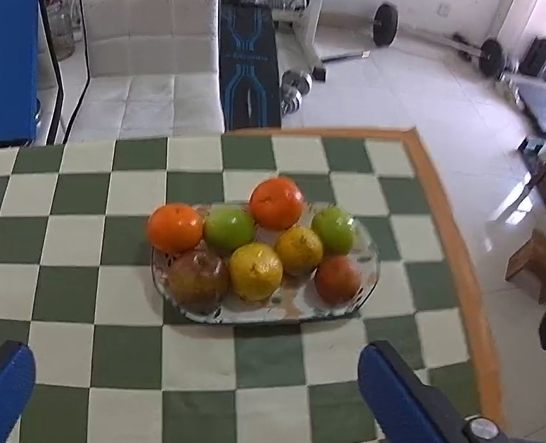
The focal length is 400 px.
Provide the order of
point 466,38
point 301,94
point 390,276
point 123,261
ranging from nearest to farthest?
point 123,261 → point 390,276 → point 301,94 → point 466,38

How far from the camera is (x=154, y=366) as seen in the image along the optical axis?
40.0 cm

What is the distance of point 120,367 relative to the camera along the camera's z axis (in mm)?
390

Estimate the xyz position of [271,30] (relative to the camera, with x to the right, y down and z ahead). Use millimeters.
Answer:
(25, -914, 1767)

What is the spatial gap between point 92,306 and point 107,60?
0.901m

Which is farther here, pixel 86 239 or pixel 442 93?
pixel 442 93

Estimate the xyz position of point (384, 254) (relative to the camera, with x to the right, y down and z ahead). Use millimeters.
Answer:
(155, 45, 536)

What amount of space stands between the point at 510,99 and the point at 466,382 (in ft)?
8.236

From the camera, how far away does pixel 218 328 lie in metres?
0.438

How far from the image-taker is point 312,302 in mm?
466

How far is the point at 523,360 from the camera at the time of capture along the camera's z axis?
4.232 ft

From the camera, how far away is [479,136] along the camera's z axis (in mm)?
1987

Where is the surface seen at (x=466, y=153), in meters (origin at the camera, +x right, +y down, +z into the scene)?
(1.008, -0.340, 1.867)

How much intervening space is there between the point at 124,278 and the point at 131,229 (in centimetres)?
6.9

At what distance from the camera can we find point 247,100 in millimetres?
1560

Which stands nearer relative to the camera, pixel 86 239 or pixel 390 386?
pixel 390 386

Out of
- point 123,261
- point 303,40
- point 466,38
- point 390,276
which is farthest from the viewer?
point 466,38

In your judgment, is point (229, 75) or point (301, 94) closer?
point (229, 75)

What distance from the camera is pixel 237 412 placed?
0.391 m

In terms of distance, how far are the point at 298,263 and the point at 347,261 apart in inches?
2.24

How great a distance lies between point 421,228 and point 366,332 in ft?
0.641

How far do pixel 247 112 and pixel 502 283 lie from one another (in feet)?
4.167

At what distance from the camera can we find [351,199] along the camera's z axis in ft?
1.897
